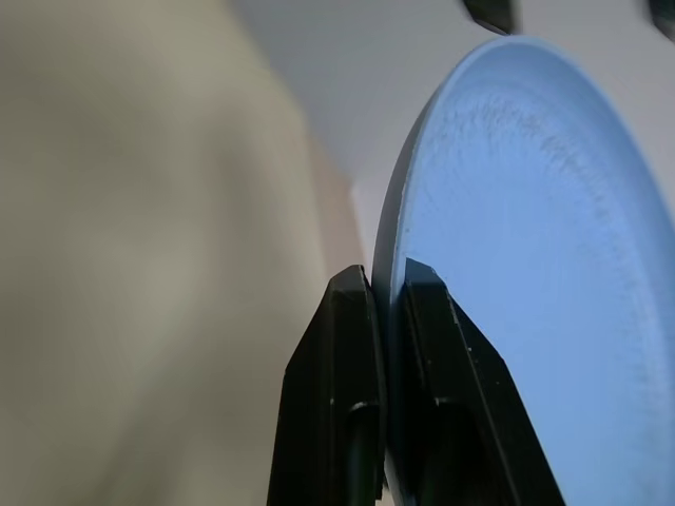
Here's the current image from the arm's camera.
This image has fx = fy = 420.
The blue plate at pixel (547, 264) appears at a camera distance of 164 millimeters.
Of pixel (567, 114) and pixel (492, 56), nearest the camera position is pixel (492, 56).
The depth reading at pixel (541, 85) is 157 millimeters.
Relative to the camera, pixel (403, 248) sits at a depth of 78 millimeters.
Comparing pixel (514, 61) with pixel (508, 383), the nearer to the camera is pixel (508, 383).
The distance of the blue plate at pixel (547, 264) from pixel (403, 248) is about 112 millimeters.
